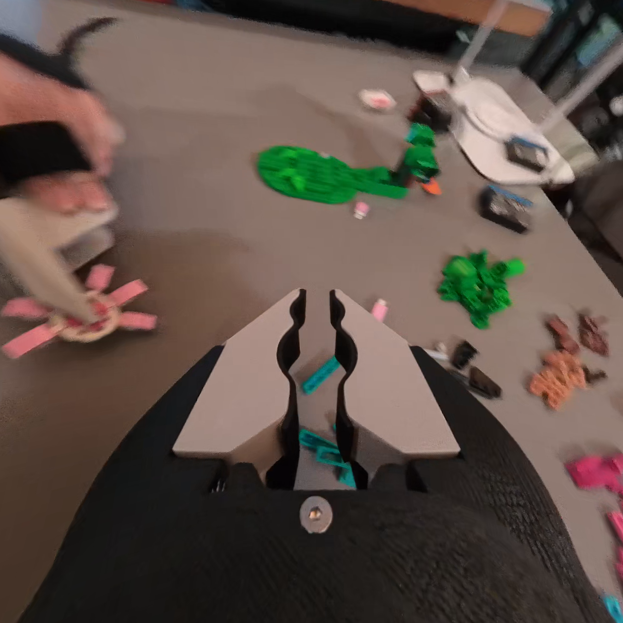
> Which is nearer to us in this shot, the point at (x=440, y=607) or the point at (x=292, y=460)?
The point at (x=440, y=607)
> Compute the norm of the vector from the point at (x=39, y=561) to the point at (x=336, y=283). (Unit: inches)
Roughly 8.5 in
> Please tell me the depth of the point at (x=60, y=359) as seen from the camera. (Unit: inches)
Roughly 6.5 in
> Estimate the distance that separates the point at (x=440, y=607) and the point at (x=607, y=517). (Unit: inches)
Roughly 9.7 in
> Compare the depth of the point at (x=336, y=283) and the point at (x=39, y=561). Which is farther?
The point at (x=336, y=283)
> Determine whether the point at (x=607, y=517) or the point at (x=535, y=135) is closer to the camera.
The point at (x=607, y=517)
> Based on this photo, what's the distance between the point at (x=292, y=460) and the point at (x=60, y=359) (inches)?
Roughly 5.6 in
